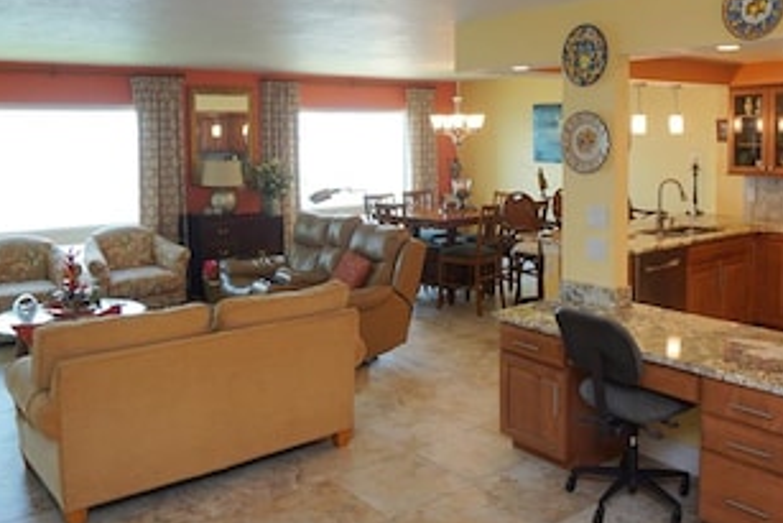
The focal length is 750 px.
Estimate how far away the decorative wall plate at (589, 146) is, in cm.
416.0
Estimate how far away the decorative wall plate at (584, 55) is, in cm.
412.5
